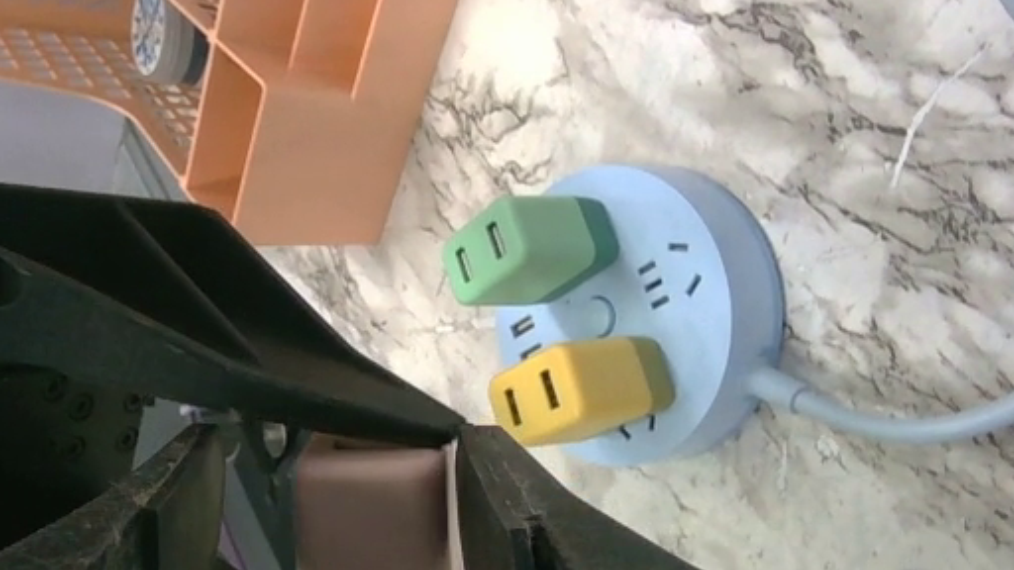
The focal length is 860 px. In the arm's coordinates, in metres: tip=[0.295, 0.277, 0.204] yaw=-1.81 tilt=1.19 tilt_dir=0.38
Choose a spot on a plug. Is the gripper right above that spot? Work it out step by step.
Plug: at (589, 384)
Spot straight below the gripper: (872, 381)
Offset right in the picture: about -0.051 m
Offset up in the picture: about 0.000 m
Picture right, in the arm's axes = (cos(yaw), sin(yaw)) = (cos(-1.81), sin(-1.81)) = (-0.237, -0.972)
Picture up, in the arm's axes = (-sin(yaw), cos(yaw)) = (0.972, -0.237)
Move = offset right * picture right + offset up * picture up = -0.051 * (-0.237, -0.972) + 0.000 * (0.972, -0.237) = (0.012, 0.050) m
Target = tip + move = (0.295, 0.277) + (0.012, 0.050) = (0.307, 0.327) m
Length of the move = sqrt(0.012^2 + 0.050^2) = 0.051 m
Lined up (within 0.02 m)? 0.051 >= 0.02, so no
